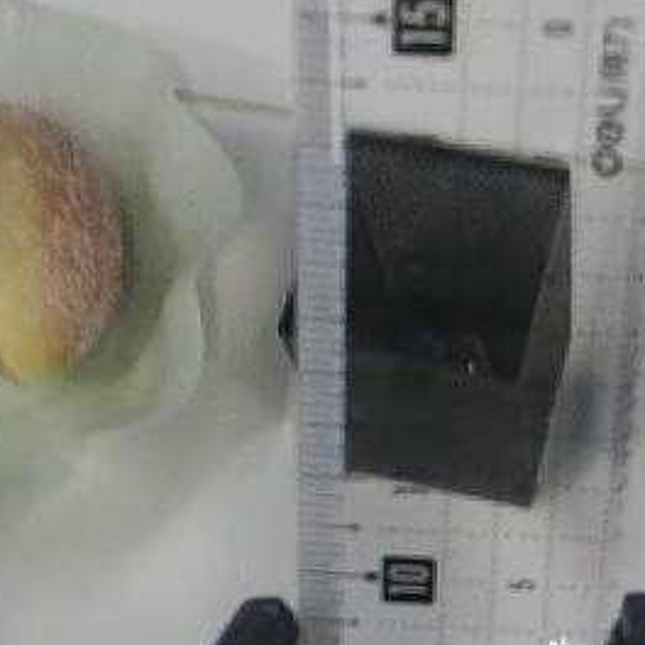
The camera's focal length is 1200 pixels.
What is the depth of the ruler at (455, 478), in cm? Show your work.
Real size: about 2.9 cm
Opposite edges: (301, 478), (624, 478)
Apparent size = 624 - 301 = 323 px
Distance = focal length * real size / apparent size = 1200 * 2.9 / 323 = 10.8 cm
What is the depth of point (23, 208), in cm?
42.1
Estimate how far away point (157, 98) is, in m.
0.454
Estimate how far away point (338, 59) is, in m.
0.094
